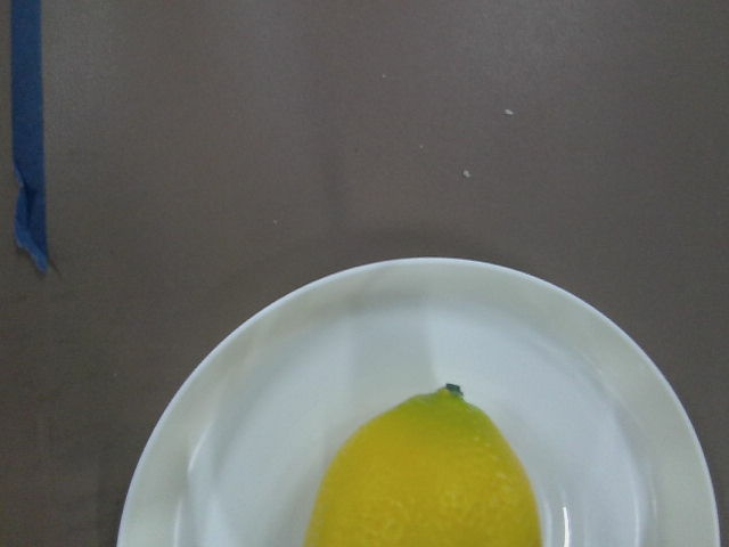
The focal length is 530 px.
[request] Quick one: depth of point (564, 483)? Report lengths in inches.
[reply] 7.0 inches
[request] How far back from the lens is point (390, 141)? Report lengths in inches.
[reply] 7.3 inches
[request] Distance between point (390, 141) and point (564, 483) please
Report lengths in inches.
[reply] 5.1 inches
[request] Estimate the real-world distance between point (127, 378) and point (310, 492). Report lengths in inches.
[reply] 2.8 inches
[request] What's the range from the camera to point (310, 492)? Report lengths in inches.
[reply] 6.7 inches
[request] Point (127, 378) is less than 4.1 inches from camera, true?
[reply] no
